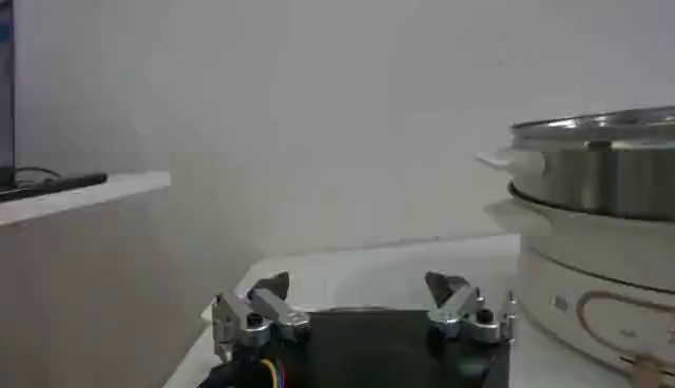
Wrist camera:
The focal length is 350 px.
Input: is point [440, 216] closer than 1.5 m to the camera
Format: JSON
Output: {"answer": true}
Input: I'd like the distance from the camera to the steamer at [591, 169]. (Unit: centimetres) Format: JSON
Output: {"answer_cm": 28.3}
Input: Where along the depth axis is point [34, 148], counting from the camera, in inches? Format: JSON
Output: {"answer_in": 28.4}
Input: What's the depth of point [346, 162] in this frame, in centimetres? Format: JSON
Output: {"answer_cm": 69.2}
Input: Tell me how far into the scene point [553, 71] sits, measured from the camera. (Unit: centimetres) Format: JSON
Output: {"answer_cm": 62.3}
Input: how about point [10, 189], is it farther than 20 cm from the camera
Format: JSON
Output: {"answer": true}
